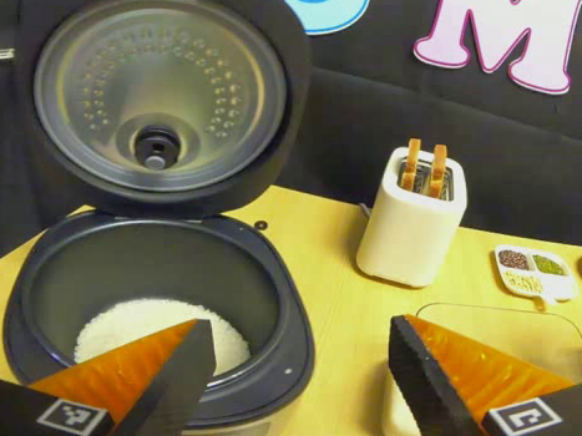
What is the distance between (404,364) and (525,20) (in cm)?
77.0

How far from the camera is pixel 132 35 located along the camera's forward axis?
23.6 cm

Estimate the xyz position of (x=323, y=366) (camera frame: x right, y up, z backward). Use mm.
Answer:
(34, -194, -423)

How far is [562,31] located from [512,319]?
616 millimetres

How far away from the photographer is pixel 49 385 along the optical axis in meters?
0.093

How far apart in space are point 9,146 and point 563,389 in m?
1.051

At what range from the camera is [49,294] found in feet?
0.908

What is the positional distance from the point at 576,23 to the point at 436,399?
2.768ft

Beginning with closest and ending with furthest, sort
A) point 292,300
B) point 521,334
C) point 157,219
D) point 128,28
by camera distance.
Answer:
1. point 128,28
2. point 292,300
3. point 157,219
4. point 521,334

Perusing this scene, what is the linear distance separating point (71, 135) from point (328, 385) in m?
0.374

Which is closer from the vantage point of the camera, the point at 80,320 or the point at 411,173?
the point at 80,320

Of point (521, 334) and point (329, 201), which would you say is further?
point (329, 201)

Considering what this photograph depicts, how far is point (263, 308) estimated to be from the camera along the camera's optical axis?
334 mm

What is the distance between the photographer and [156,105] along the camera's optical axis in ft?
0.973

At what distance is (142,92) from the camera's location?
0.284m

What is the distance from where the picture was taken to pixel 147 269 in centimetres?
37.6

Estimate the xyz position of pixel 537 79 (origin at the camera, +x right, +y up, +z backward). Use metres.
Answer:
(0.487, 0.285, -0.627)

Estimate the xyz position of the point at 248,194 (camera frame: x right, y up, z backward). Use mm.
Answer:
(-41, 24, -380)

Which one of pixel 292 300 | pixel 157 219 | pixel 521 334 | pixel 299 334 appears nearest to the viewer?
pixel 299 334

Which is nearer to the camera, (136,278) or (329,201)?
(136,278)

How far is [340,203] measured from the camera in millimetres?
792

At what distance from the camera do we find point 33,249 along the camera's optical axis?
29.4 centimetres

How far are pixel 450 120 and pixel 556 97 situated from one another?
237 mm
